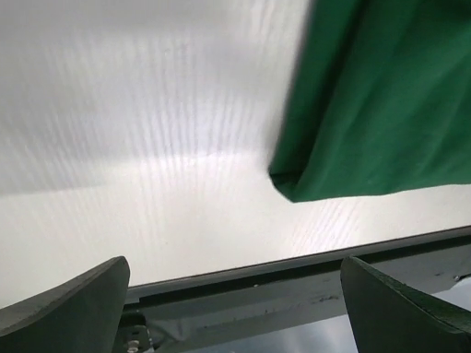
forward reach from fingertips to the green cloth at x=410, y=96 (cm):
5.1
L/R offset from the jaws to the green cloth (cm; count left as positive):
-7.2
